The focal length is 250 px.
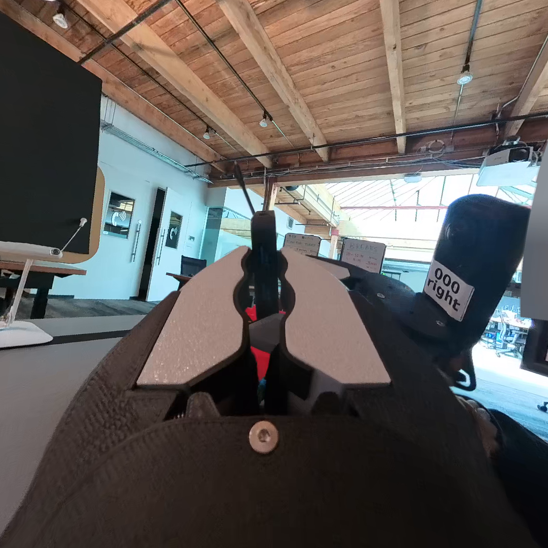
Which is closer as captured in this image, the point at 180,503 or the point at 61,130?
the point at 180,503

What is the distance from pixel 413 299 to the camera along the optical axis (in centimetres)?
19.5

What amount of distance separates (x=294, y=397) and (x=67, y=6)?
14.656 ft

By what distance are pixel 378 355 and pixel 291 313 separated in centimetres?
2.9

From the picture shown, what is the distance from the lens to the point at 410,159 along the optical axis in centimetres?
390.6

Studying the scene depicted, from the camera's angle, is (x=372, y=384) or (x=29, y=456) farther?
(x=29, y=456)

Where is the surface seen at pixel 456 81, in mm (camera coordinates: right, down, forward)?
(2103, -2226, 2859)

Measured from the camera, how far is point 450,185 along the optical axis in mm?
4487

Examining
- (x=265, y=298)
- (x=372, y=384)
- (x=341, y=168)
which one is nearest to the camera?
(x=372, y=384)

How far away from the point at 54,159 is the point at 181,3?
3182mm

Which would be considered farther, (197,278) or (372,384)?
(197,278)

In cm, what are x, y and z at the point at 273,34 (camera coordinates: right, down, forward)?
(-0.8, -256.2, 257.6)

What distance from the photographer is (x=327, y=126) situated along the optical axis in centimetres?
398.5

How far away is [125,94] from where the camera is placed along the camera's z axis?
371.1 centimetres

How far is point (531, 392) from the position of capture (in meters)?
3.19

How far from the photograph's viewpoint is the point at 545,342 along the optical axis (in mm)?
417

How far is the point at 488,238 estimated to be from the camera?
0.14m

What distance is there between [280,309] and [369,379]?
0.08 m

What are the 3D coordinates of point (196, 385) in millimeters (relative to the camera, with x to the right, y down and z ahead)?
(-20, 29, 63)

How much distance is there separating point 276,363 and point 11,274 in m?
1.83

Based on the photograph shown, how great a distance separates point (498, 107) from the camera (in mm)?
3117

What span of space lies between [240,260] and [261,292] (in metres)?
0.03

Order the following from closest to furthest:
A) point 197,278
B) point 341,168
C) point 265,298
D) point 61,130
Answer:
1. point 197,278
2. point 265,298
3. point 61,130
4. point 341,168
